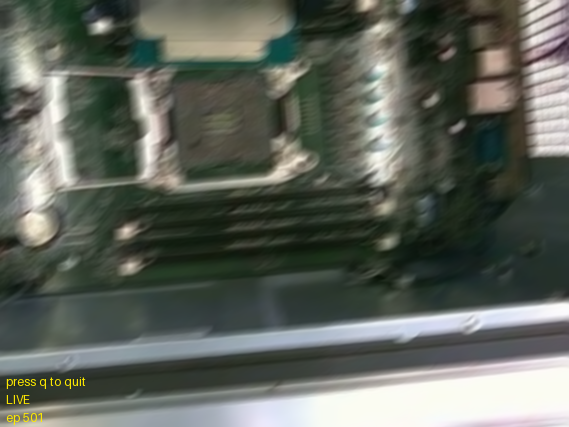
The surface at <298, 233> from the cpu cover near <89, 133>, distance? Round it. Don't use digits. Fourteen centimetres
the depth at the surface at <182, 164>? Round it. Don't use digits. Thirty-three centimetres
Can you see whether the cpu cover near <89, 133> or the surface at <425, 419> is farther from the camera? The surface at <425, 419>
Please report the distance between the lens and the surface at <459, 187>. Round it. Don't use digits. Thirty-five centimetres
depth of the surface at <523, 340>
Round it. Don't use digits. Twenty centimetres
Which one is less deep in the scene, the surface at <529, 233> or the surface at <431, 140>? The surface at <529, 233>
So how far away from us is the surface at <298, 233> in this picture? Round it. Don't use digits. Thirty-four centimetres
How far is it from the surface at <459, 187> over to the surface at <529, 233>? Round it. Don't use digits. Eight centimetres
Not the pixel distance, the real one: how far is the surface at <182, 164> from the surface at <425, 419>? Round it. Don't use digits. Twenty-three centimetres
